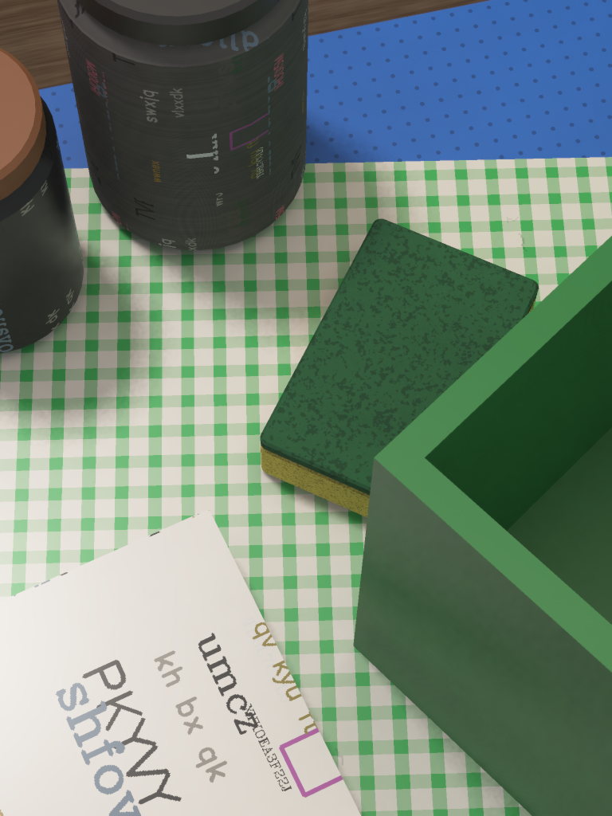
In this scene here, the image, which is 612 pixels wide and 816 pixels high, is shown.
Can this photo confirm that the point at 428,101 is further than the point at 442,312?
Yes

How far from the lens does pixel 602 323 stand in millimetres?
543

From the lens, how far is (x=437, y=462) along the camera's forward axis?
50.4cm

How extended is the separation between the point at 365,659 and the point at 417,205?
19.2 centimetres

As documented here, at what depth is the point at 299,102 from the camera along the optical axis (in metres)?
0.66

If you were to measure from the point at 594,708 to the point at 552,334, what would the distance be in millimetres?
105

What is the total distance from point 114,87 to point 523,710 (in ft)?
0.83

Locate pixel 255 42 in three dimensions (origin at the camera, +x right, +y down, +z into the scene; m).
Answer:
(-0.017, -0.123, 0.598)

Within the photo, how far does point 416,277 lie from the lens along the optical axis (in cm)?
67.4

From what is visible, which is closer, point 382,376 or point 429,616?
point 429,616

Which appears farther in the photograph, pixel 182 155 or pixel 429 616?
pixel 182 155

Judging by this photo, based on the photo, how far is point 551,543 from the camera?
657mm

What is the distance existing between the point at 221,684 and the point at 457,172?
0.803 ft

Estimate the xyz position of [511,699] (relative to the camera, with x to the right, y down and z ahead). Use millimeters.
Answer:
(63, 89, 544)

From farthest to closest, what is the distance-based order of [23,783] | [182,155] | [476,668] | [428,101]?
1. [428,101]
2. [182,155]
3. [23,783]
4. [476,668]

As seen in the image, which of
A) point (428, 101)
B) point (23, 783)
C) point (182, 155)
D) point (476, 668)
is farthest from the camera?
point (428, 101)

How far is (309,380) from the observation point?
65.5 centimetres

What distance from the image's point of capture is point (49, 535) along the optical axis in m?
0.66

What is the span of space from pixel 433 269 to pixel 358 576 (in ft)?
0.39

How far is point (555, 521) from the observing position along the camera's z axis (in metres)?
0.66

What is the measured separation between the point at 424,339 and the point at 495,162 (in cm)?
10.6

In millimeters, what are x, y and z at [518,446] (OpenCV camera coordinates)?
(68, 12, 572)

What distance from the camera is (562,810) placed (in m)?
0.58
